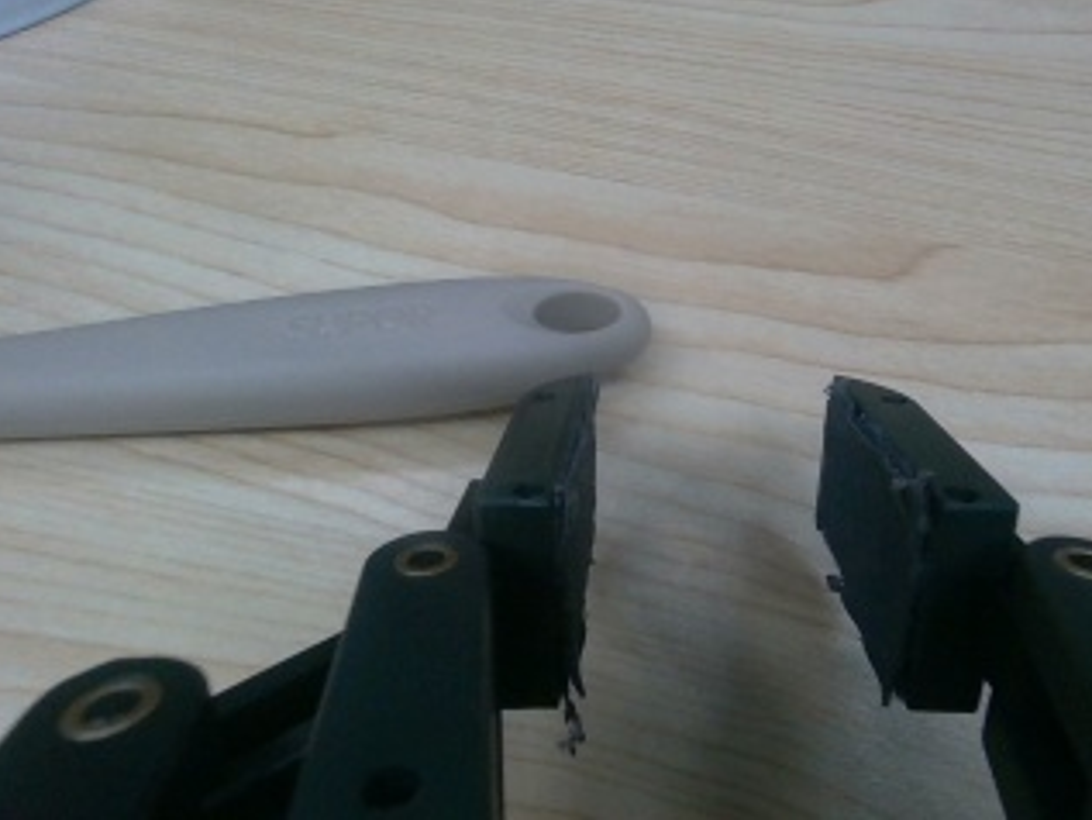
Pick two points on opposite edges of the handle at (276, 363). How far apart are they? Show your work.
Actual size ≈ 2.2 cm
Edges: (271, 299), (282, 426)
Size in the image = sqrt((282 - 271)^2 + (426 - 299)^2) = 127 px
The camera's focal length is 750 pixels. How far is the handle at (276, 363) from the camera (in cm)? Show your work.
Depth = focal length * actual size / size in the image = 750 * 2.2 / 127 = 13.0 cm
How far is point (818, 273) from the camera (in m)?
0.149
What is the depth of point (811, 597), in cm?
11.4
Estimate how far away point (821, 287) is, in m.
0.147
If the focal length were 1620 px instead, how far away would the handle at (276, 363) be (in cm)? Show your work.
Depth = focal length * actual size / size in the image = 1620 * 2.2 / 127 = 28.1 cm
